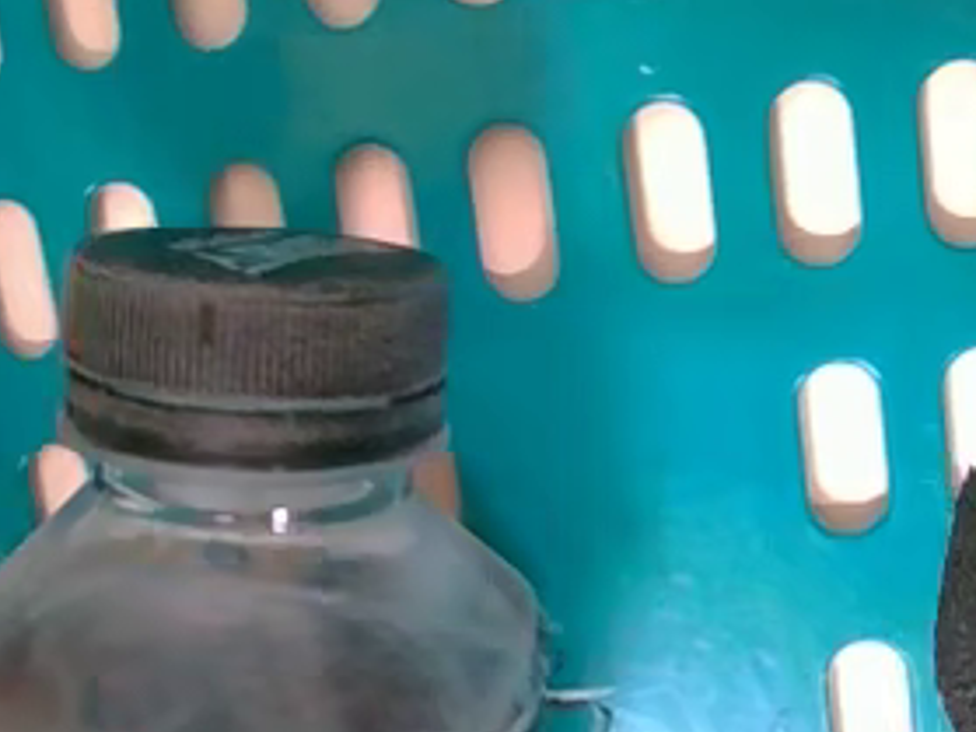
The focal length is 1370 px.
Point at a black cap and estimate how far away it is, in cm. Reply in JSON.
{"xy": [285, 351], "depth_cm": 13.0}
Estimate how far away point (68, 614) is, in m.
0.132
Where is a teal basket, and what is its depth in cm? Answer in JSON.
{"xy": [914, 12], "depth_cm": 16.4}
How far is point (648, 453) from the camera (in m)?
0.180
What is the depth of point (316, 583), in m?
0.137
